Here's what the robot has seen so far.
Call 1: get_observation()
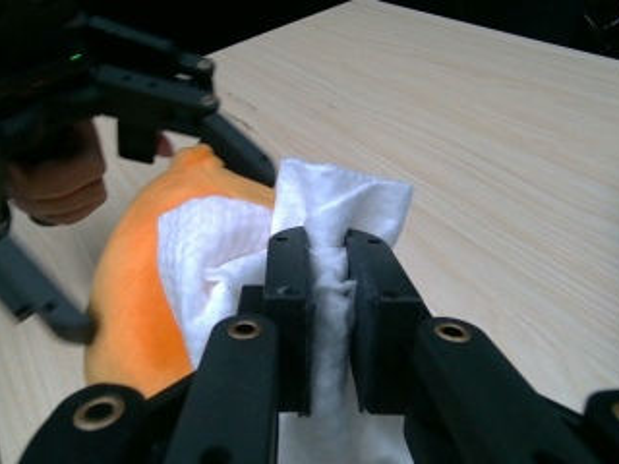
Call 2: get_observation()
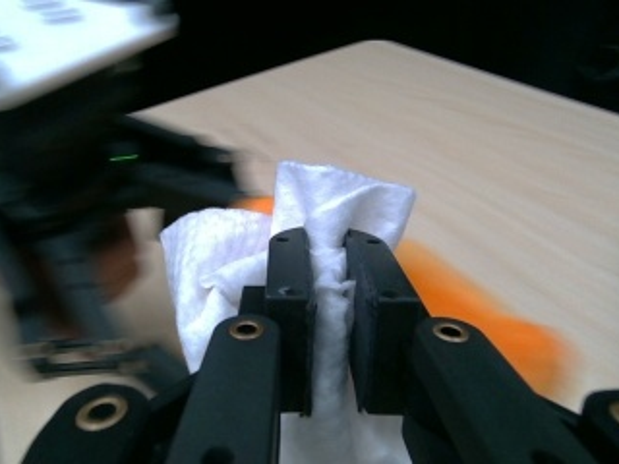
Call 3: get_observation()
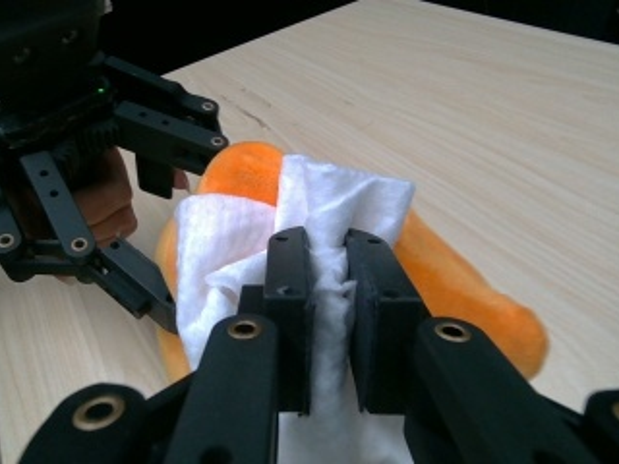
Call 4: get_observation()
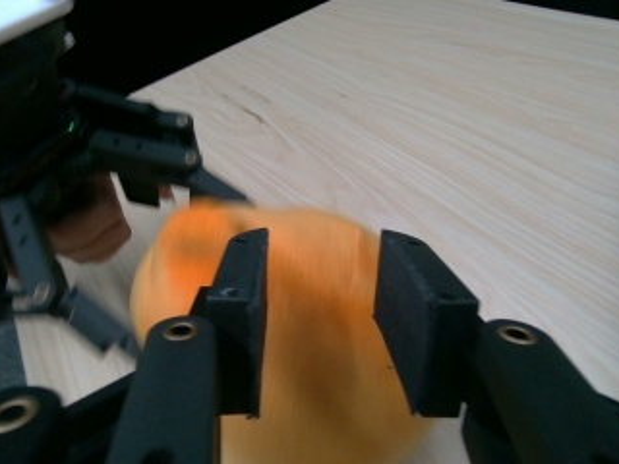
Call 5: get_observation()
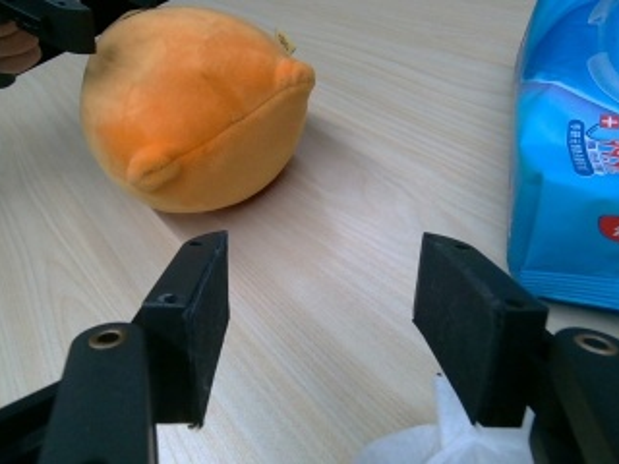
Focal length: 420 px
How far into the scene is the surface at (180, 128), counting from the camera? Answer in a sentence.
From the look of it, the surface at (180, 128) is 20.1 cm from the camera.
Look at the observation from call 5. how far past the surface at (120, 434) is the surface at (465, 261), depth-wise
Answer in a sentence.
Depth-wise, the surface at (465, 261) exceeds the surface at (120, 434) by 4.2 cm.
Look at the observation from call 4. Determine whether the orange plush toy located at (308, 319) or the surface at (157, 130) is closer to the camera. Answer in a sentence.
In the comparison between the orange plush toy located at (308, 319) and the surface at (157, 130), the closer to the camera is the orange plush toy located at (308, 319).
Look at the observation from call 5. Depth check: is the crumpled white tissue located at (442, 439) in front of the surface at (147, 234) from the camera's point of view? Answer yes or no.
Yes
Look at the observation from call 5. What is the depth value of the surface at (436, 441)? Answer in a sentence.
Looking through the camera, the surface at (436, 441) is about 14.7 cm away.
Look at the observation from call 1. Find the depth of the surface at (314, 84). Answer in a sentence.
From the look of it, the surface at (314, 84) is 45.6 cm from the camera.
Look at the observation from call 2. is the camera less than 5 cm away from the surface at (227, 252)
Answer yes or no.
No
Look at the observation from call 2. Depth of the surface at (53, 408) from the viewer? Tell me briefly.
The camera depth at the surface at (53, 408) is 22.2 cm.
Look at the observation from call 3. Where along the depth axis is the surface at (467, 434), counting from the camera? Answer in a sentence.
The picture puts the surface at (467, 434) at a depth of 5.2 cm.
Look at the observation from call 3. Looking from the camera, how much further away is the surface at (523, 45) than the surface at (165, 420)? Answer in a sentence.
The front-to-back separation from the surface at (165, 420) back to the surface at (523, 45) is 39.9 cm.
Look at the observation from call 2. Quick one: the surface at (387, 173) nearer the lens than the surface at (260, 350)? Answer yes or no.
No
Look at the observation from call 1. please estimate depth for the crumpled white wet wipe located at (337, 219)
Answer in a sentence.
The crumpled white wet wipe located at (337, 219) appears at a camera distance of 11.2 cm.
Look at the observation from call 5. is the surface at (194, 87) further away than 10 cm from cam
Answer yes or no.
Yes
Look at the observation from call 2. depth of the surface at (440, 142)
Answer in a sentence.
The surface at (440, 142) lies at roughly 42.7 cm from the camera.
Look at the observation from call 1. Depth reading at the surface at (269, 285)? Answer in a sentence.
The surface at (269, 285) lies at roughly 7.6 cm from the camera.
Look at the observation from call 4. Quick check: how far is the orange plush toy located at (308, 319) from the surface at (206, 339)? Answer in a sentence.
A straight line from the orange plush toy located at (308, 319) to the surface at (206, 339) would be 5.4 cm long.
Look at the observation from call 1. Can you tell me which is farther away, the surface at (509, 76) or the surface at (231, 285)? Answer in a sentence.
Between the surface at (509, 76) and the surface at (231, 285), the greater distance from the camera belongs to the surface at (509, 76).
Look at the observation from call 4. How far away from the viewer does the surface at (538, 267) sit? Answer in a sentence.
The surface at (538, 267) has a depth from the camera of 25.3 cm.
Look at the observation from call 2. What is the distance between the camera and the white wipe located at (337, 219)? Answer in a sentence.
From the look of it, the white wipe located at (337, 219) is 11.5 cm from the camera.
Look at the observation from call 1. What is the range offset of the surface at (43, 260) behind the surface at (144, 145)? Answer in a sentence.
Seen from the camera, the surface at (43, 260) lies further off than the surface at (144, 145) by about 10.5 cm.
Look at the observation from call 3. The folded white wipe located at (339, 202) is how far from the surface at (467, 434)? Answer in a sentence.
Taking depth into account, the surface at (467, 434) and the folded white wipe located at (339, 202) are 7.2 cm apart.
